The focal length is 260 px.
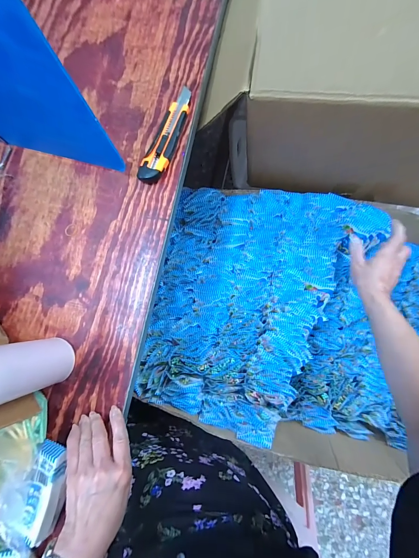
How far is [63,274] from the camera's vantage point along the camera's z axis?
0.419m

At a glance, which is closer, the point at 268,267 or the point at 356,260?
the point at 356,260

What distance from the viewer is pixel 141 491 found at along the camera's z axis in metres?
0.405

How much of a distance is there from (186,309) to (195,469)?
0.284 metres

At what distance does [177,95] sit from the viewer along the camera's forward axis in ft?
1.449

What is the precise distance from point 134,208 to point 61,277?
0.531 ft

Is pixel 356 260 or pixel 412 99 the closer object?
pixel 412 99

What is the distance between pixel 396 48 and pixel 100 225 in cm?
46.5

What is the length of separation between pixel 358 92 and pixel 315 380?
1.774 feet

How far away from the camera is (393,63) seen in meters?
0.323

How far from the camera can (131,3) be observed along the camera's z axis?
1.577 feet

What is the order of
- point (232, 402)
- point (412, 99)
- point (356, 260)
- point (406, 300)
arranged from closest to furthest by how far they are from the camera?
point (412, 99) → point (356, 260) → point (232, 402) → point (406, 300)

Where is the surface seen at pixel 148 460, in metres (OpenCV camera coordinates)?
(-0.106, 0.314, 0.448)

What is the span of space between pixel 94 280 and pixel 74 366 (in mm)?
135

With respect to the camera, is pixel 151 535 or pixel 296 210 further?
pixel 296 210

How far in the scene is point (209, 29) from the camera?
0.454 metres

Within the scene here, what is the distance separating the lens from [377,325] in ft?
1.331

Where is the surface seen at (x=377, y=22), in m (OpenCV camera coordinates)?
(0.204, -0.311, 0.313)

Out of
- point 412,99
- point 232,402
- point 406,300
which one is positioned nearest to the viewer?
point 412,99

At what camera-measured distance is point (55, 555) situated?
28.0 centimetres

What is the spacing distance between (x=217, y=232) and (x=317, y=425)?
1.559 feet

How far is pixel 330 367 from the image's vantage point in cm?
58.7

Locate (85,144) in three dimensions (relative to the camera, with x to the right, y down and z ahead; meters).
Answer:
(-0.186, -0.203, 0.388)
